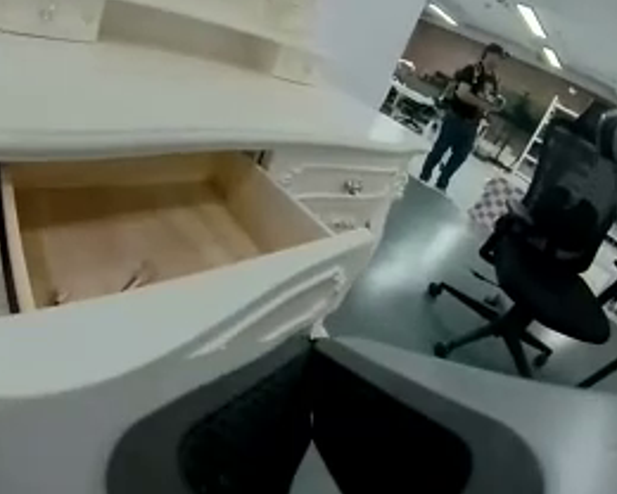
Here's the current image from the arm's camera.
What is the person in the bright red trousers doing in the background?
The person's trousers are dark blue, not bright red, and they are standing with something in their hands.
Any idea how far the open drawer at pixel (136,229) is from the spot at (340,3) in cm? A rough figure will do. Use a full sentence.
Measured in 3D, the distance from the open drawer at pixel (136,229) to the spot at (340,3) is 83 cm.
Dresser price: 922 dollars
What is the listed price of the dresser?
The dresser is listed at 922 dollars.
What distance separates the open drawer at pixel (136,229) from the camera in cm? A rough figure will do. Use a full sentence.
Along the camera's viewing axis, the open drawer at pixel (136,229) is 41 cm out.
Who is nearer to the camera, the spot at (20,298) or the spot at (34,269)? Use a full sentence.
For the spot at (20,298) versus the spot at (34,269), closer to the camera is the spot at (20,298).
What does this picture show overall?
A tilted view over a gripper shows a cream dresser with a drawer pulled out, with a black office chair and a standing person in the room beyond.
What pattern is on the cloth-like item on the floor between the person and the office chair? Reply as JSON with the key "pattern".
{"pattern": "checkered"}
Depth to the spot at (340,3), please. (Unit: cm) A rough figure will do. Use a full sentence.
The z-distance from the camera to the spot at (340,3) is 83 cm.
